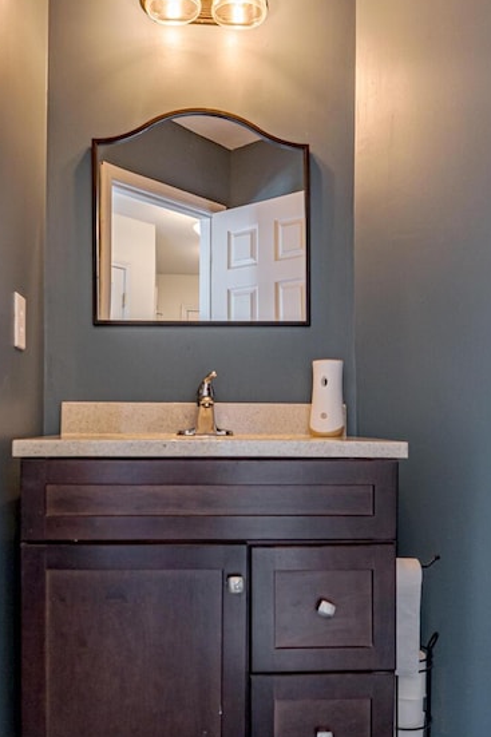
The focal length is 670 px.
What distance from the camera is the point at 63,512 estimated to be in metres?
1.26

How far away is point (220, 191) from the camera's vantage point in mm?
1917

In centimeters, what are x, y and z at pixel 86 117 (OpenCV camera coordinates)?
(-44, -69, 192)

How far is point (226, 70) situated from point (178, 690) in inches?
64.0

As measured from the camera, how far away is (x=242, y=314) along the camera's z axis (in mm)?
1901

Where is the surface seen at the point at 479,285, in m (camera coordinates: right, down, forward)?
(0.60, -0.21, 1.73)

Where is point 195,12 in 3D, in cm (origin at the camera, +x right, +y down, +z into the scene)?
(-13, -95, 190)

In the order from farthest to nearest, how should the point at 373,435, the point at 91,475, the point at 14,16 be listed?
the point at 373,435 → the point at 14,16 → the point at 91,475

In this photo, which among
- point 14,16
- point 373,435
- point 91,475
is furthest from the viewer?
point 373,435

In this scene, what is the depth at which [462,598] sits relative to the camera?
168cm

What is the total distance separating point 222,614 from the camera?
1.27 m

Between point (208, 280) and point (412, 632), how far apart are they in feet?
3.51

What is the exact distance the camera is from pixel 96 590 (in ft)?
4.11

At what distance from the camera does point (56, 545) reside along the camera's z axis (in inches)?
49.6

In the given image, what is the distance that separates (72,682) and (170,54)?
164cm

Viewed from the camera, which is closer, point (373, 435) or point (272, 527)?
point (272, 527)

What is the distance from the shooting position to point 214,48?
6.43 ft

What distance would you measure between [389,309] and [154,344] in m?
0.66

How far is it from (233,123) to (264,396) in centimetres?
77

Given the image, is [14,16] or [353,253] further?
[353,253]

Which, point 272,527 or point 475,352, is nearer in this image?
point 272,527

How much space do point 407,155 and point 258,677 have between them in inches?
54.5

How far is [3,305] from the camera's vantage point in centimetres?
141
